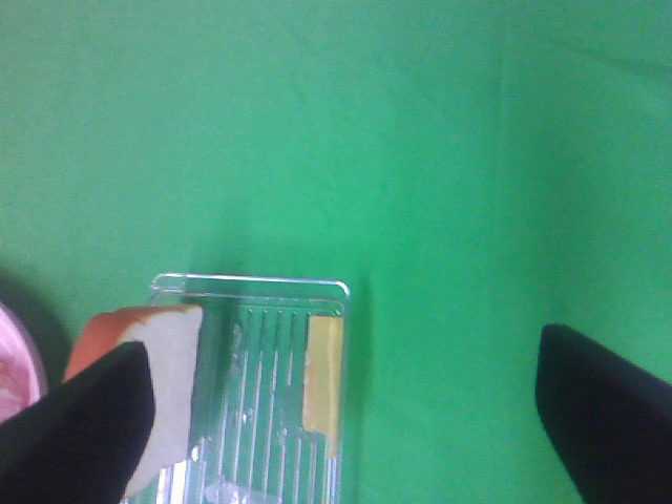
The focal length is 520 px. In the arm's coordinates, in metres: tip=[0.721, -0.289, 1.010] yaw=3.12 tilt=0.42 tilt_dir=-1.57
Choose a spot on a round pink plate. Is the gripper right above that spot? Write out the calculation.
Round pink plate: at (22, 370)
Spot straight below the gripper: (330, 294)
Gap right in the picture ≈ -0.216 m
Gap up in the picture ≈ -0.053 m
Picture right, in the arm's axes = (cos(yaw), sin(yaw)) = (cos(3.12), sin(3.12)) = (-1.000, 0.022)
Picture up, in the arm's axes = (-sin(yaw), cos(yaw)) = (-0.022, -1.000)
Move = gap right · picture right + gap up · picture up = -0.216 · (-1.000, 0.022) + (-0.053) · (-0.022, -1.000) = (0.217, 0.048) m
Target = tip + move = (0.721, -0.289) + (0.217, 0.048) = (0.938, -0.241) m
Distance to move = √(0.217² + 0.048²) = 0.222 m
Lined up (within 0.02 m)? 0.222 ≥ 0.02, so no
